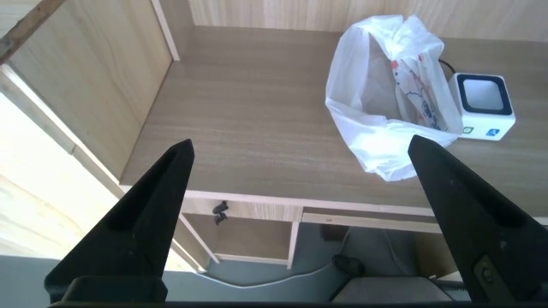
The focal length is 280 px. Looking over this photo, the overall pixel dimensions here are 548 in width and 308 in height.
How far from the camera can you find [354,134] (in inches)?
16.89

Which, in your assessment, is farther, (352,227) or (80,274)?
(352,227)

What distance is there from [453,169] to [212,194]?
0.40 m

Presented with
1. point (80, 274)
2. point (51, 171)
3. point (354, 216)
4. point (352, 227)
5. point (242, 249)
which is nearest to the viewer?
point (80, 274)

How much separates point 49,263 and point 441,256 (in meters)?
1.42

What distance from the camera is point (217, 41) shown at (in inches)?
26.74

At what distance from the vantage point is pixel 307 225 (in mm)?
1130

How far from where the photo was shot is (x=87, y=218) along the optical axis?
0.58 metres

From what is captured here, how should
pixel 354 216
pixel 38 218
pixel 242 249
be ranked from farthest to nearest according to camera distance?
pixel 242 249, pixel 38 218, pixel 354 216

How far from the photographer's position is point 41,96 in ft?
1.03

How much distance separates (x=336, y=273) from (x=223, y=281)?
0.41 meters

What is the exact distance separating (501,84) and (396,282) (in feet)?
2.32

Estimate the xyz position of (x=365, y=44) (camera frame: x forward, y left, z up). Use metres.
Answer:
(0.562, -0.182, 0.228)

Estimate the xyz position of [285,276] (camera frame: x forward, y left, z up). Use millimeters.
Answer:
(1027, -46, -418)

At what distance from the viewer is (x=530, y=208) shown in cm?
45.3

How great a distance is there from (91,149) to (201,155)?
16.4cm

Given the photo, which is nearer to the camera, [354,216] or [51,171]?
[51,171]

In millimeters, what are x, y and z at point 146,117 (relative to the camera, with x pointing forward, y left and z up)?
(545, 240, 81)

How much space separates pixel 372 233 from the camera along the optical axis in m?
1.11

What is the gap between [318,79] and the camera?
0.61 meters

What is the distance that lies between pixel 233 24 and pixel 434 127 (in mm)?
515

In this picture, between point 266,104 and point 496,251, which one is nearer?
point 496,251

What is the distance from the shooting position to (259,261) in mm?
1024
